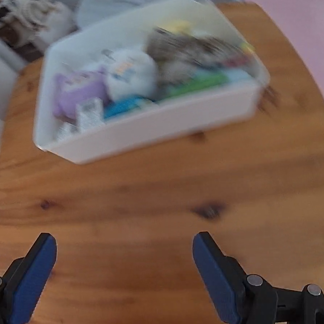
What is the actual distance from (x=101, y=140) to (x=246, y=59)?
0.733ft

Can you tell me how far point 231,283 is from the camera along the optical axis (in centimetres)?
7.4

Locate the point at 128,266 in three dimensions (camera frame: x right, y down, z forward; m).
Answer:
(-0.041, 0.139, 0.276)

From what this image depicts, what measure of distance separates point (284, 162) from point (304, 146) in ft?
0.143

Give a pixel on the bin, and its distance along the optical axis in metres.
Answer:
[158,124], 0.301 metres

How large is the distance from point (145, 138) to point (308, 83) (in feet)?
0.974

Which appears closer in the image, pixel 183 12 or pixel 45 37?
pixel 183 12

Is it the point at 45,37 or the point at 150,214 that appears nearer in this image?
the point at 150,214

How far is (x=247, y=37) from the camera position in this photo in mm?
369

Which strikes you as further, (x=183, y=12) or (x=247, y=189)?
(x=183, y=12)

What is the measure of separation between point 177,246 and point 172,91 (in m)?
0.197

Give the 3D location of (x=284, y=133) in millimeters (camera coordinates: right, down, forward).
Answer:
(180, -42, 292)

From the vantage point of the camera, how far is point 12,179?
37.7 cm

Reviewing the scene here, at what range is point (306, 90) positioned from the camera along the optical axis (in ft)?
1.001

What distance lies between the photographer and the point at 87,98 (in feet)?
1.064

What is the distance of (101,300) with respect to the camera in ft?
0.866

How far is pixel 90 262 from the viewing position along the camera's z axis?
287 mm

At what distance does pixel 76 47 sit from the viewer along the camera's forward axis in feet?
1.263
